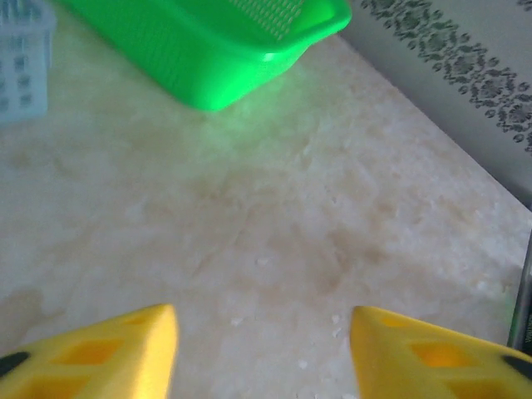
Input: How far in the gripper's pointing direction does the green basket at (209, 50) lie beyond the fingertips, in mm?
Output: 205
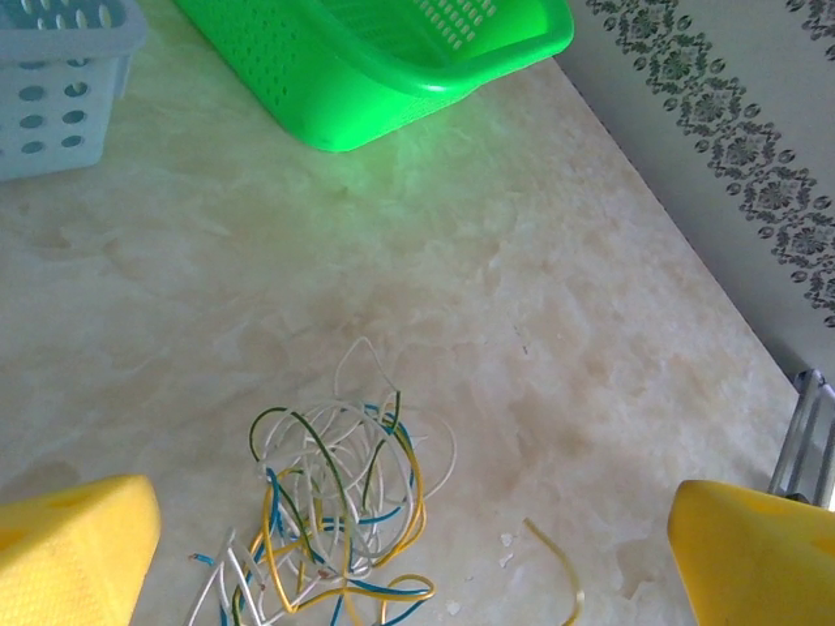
Input: How far in the gripper's pointing direction does the green basket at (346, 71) lie beyond the fingertips, in mm?
Output: 199
